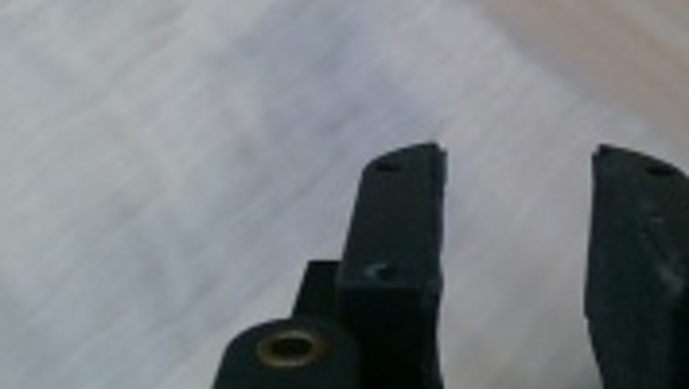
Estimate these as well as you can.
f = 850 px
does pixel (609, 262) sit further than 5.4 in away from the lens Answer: no
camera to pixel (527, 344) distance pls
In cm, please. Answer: 14.7 cm
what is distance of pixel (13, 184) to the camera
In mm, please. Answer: 181 mm
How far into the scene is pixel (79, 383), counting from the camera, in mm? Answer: 157 mm
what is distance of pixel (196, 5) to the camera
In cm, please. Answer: 20.0 cm
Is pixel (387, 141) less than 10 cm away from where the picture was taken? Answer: no
